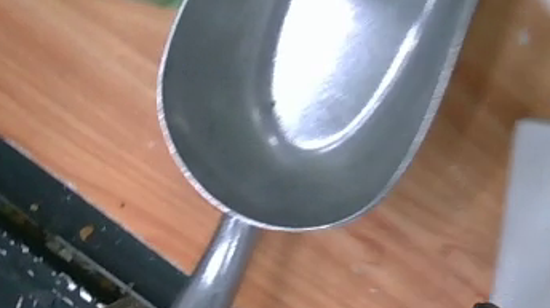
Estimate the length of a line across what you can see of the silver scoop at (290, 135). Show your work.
Physical span ≈ 7.8 cm
Opposite edges: (160, 86), (397, 176)
Span in pixels = √((397 − 160)² + (176 − 86)²) = 254 px
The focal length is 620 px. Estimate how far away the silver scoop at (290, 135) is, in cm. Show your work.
Distance = focal length × physical span ÷ span in pixels = 620 × 7.8 ÷ 254 = 19.0 cm
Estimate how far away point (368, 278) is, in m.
0.24
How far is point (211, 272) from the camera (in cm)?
20.7
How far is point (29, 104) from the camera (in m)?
0.25
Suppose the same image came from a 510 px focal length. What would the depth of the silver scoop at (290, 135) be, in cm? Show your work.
Distance = focal length × physical span ÷ span in pixels = 510 × 7.8 ÷ 254 = 15.7 cm
